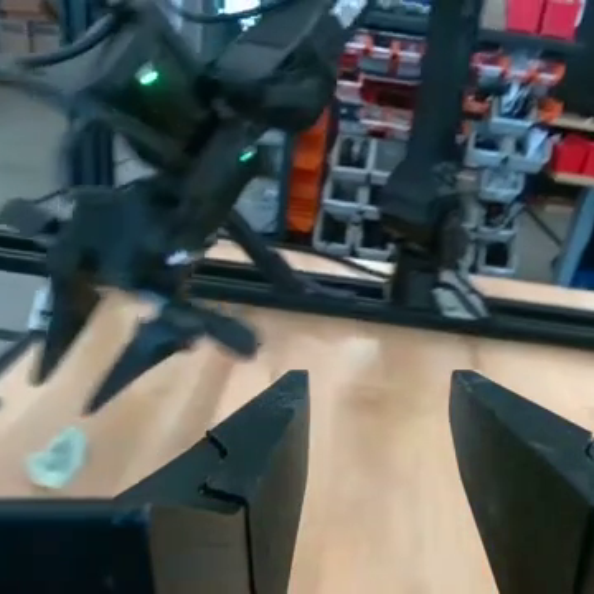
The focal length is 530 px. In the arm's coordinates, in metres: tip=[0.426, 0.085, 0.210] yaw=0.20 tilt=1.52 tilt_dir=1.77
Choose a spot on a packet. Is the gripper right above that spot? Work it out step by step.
Packet: at (56, 459)
Going straight down, the gripper lands: below the image
Error right in the image ≈ -0.176 m
Error up in the image ≈ 0.192 m
Image right, in the arm's axes = (cos(yaw), sin(yaw)) = (cos(0.20), sin(0.20)) = (0.980, 0.199)
Image up, in the arm's axes = (-sin(yaw), cos(yaw)) = (-0.199, 0.980)
Move = error right · image right + error up · image up = -0.176 · (0.980, 0.199) + 0.192 · (-0.199, 0.980) = (-0.211, 0.153) m
Target = tip + move = (0.426, 0.085) + (-0.211, 0.153) = (0.215, 0.238) m
Distance to move = √((-0.211)² + 0.153²) = 0.261 m
Lined up (within 0.02 m)? 0.261 ≥ 0.02, so no
